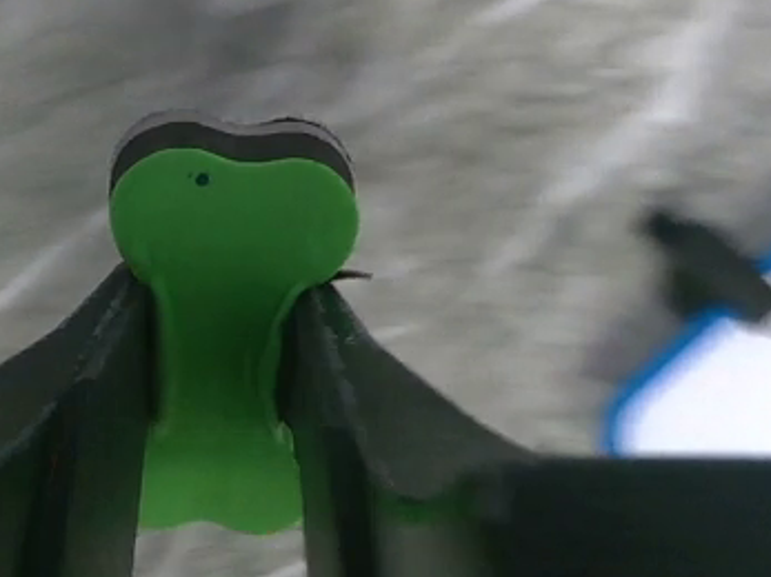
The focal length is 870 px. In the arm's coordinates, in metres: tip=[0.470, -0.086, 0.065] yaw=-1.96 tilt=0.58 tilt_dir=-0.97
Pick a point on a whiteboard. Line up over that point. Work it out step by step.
Whiteboard: at (763, 398)
Spot straight below the gripper: (228, 284)
Error right in the picture ≈ 0.167 m
Error up in the picture ≈ -0.082 m
Picture right, in the arm's axes = (cos(yaw), sin(yaw)) = (cos(-1.96), sin(-1.96)) = (-0.379, -0.925)
Picture up, in the arm's axes = (-sin(yaw), cos(yaw)) = (0.925, -0.379)
Move = error right × picture right + error up × picture up = 0.167 × (-0.379, -0.925) + (-0.082) × (0.925, -0.379) = (-0.139, -0.123) m
Goal = tip + move = (0.470, -0.086) + (-0.139, -0.123) = (0.331, -0.209) m
Distance to move = √((-0.139)² + (-0.123)²) = 0.186 m
Lined up already (within 0.02 m)? 0.186 ≥ 0.02, so no
